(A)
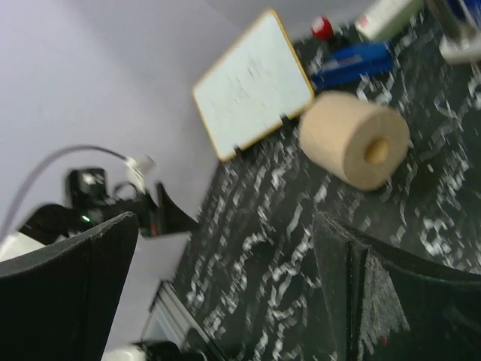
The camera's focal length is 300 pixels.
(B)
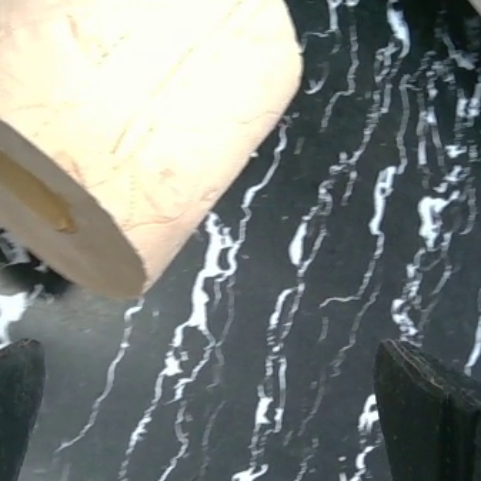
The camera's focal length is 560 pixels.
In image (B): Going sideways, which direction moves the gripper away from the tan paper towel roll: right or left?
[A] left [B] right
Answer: B
